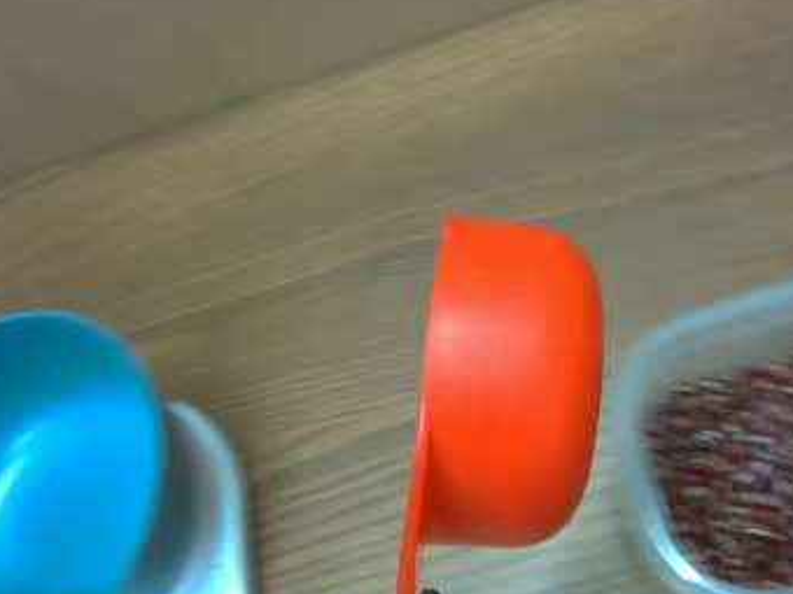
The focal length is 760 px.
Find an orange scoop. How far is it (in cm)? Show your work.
Position in the image: (514, 348)
Edge pixels: (418, 426), (592, 447)
Size in pixels = sqrt((592 - 418)^2 + (447 - 426)^2) = 175 px
Physical size ≈ 2.8 cm
Depth = focal length * physical size / size in pixels = 760 * 2.8 / 175 = 12.2 cm
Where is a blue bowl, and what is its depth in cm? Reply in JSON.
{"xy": [1, 471], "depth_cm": 38.2}
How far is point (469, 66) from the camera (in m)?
0.473
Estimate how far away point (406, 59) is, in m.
0.490
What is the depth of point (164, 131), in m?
0.523
